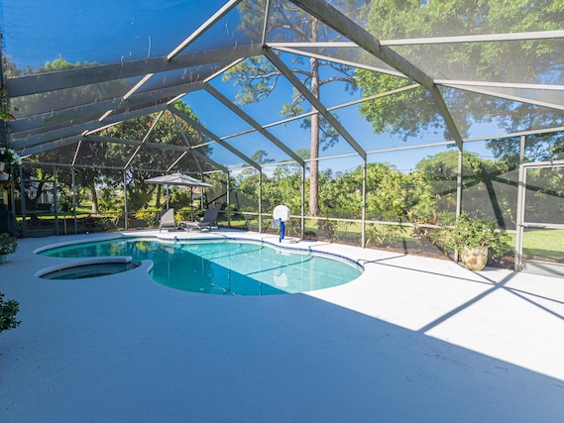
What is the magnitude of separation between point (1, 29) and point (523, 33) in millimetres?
5633

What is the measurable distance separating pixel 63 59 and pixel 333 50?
13.6 ft

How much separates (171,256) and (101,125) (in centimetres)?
436

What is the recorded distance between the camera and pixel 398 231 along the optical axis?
8.11 m

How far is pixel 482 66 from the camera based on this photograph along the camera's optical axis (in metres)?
4.24

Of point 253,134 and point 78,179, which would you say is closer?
point 253,134

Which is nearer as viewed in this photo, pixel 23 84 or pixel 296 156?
pixel 23 84

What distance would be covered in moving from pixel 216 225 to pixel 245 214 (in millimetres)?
1767

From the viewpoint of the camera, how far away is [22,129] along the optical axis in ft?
17.5

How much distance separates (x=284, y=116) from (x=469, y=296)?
19.7ft

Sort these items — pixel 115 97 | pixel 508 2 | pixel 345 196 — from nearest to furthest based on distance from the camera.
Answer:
pixel 508 2
pixel 115 97
pixel 345 196

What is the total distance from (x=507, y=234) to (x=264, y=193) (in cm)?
807

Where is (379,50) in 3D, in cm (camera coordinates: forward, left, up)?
(416, -139, 232)

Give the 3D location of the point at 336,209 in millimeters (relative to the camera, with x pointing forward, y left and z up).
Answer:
(9624, -1805, 65)

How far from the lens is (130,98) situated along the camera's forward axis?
6.05 metres

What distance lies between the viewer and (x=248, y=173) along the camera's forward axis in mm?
12432

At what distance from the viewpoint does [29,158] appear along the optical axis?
1040 cm

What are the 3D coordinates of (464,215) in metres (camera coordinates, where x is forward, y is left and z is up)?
(6.53, -4.05, -0.09)

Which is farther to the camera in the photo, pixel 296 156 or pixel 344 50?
pixel 296 156

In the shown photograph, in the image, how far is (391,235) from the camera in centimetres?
834

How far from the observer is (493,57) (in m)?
3.94

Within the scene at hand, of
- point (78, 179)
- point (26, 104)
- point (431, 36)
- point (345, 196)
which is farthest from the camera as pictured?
point (78, 179)

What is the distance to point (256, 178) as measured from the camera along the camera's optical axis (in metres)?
12.2
